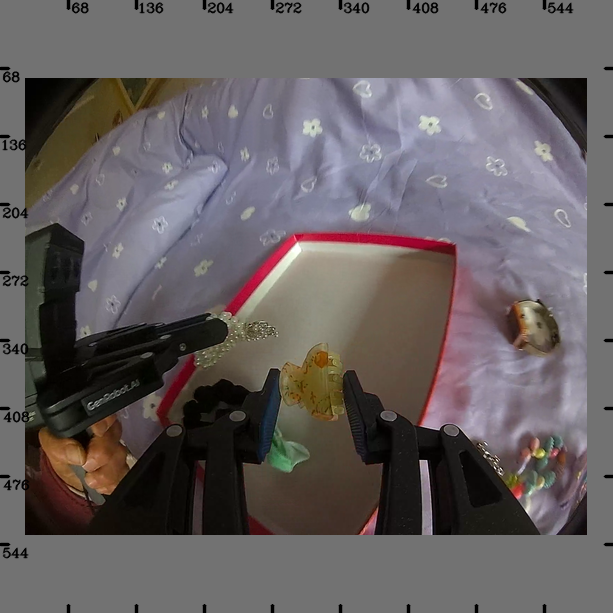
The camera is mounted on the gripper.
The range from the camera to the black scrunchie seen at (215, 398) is 17.0 centimetres.
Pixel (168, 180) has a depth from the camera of 47.3 centimetres.
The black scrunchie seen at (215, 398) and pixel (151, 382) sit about 9.2 centimetres from each other.
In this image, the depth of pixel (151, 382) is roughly 8.6 centimetres.
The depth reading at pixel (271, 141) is 37.8 centimetres.
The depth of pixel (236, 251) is 33.8 centimetres.
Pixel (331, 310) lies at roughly 20.9 centimetres from the camera.
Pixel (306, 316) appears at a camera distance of 21.6 centimetres.
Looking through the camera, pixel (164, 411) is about 17.5 centimetres away.
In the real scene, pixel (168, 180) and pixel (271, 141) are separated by 37.8 centimetres, point to point.
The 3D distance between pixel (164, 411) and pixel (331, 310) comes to 20.7 centimetres.
